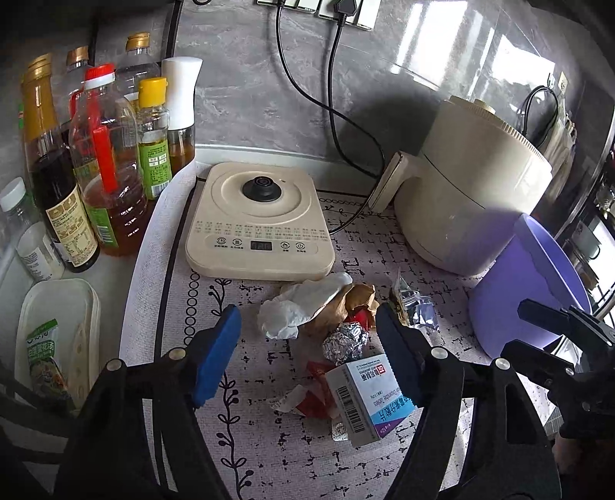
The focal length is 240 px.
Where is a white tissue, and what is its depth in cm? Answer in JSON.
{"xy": [293, 308], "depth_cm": 20.4}
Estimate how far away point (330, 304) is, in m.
0.214
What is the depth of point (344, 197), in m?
0.429
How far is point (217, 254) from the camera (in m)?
0.234
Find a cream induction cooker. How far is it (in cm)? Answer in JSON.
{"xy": [259, 224], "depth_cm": 28.2}
